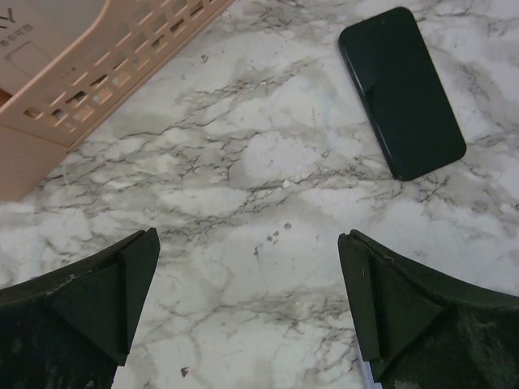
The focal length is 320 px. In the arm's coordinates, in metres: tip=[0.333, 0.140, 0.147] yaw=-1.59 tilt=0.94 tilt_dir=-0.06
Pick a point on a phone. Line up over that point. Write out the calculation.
Phone: at (384, 52)
Spot straight below the gripper: (249, 229)
Error right in the picture ≈ 0.122 m
Error up in the picture ≈ 0.154 m
Picture right, in the arm's axes = (cos(yaw), sin(yaw)) = (cos(-1.59), sin(-1.59)) = (-0.019, -1.000)
Picture up, in the arm's axes = (-sin(yaw), cos(yaw)) = (1.000, -0.019)
Move = error right × picture right + error up × picture up = 0.122 × (-0.019, -1.000) + 0.154 × (1.000, -0.019) = (0.152, -0.125) m
Goal = tip + move = (0.333, 0.140) + (0.152, -0.125) = (0.485, 0.015) m
Distance to move = √(0.152² + (-0.125)²) = 0.197 m
Lined up to begin with (within 0.02 m)? 0.197 ≥ 0.02, so no
